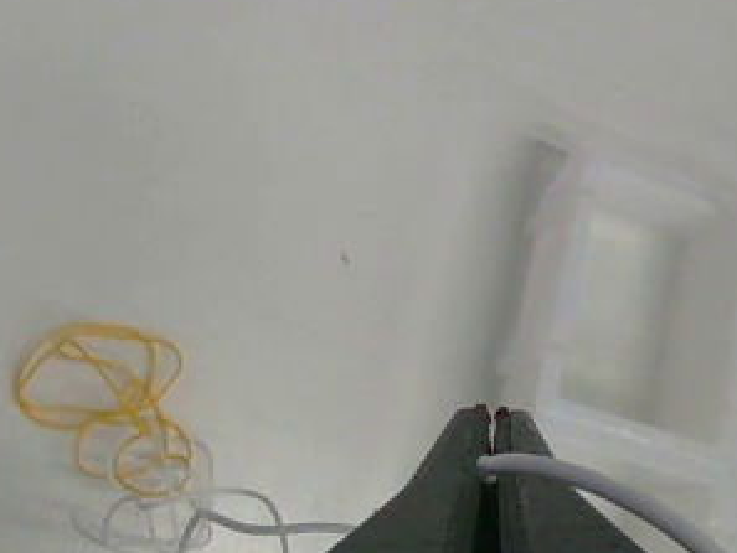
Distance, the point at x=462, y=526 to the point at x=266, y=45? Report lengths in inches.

19.6

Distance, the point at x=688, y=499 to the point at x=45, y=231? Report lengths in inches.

14.1

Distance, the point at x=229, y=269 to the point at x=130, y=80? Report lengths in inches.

4.4

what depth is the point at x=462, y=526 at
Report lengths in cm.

9.5

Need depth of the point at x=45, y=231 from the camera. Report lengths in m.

0.509

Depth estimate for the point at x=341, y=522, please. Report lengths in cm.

51.4

